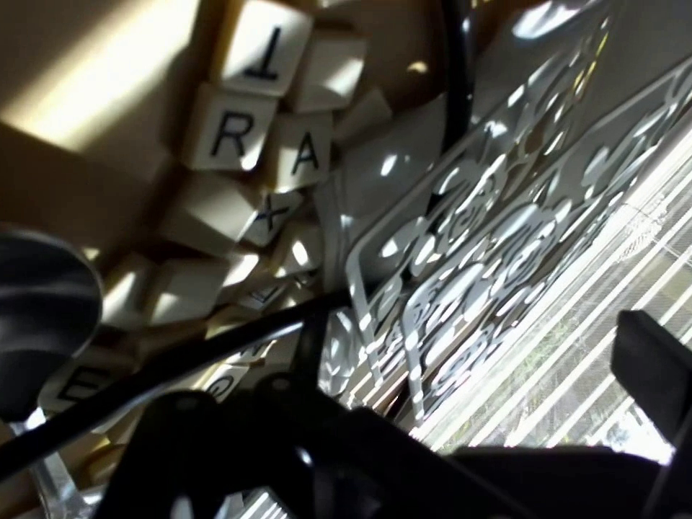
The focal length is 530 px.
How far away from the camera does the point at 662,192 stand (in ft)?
1.525

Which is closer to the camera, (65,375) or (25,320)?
(25,320)

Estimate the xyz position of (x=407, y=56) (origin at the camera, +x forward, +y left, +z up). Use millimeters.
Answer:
(147, -17, 57)

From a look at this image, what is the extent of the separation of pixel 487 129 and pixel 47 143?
12.7 centimetres

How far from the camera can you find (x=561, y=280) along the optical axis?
18.11 inches

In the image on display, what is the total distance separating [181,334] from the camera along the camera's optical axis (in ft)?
0.484

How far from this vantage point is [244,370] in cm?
18.6

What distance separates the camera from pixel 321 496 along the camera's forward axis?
0.098 meters

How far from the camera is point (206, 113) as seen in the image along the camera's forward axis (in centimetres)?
11.0

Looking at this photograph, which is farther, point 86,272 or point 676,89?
point 676,89

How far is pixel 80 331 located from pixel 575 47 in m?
0.180

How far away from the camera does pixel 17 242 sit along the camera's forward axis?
86 mm

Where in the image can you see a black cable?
(148, 382)

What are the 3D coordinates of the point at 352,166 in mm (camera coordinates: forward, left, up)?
(150, -2, 27)

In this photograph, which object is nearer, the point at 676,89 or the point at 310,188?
the point at 310,188

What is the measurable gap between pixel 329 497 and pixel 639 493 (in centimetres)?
5.3

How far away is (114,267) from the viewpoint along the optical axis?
4.90 inches

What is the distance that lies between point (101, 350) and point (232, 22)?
83mm
